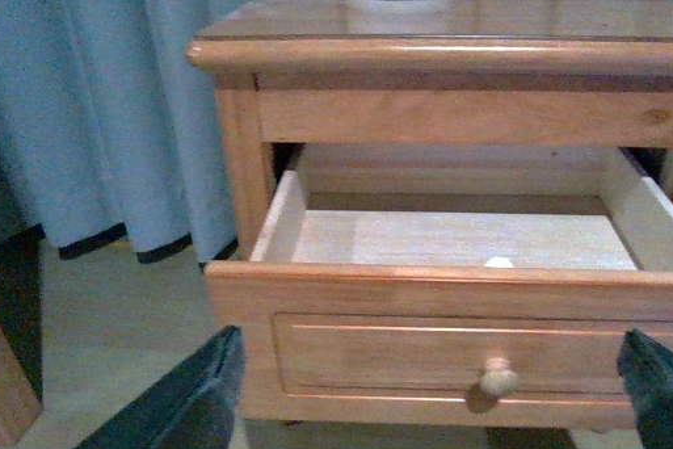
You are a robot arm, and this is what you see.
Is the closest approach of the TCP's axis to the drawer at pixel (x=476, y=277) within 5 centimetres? No
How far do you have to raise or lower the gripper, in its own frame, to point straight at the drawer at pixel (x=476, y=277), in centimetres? In the gripper's frame, the vertical correction needed to align with the drawer at pixel (x=476, y=277) is 11.4 centimetres down.
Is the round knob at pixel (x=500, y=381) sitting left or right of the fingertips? I'm going with right.
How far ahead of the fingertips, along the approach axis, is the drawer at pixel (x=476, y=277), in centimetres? The drawer at pixel (x=476, y=277): 19.2 centimetres.
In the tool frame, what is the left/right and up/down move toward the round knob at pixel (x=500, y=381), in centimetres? Move the gripper 7.1 centimetres to the right and 18.7 centimetres down.
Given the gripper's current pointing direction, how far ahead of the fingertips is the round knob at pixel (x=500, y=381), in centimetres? Estimated 17.7 centimetres.
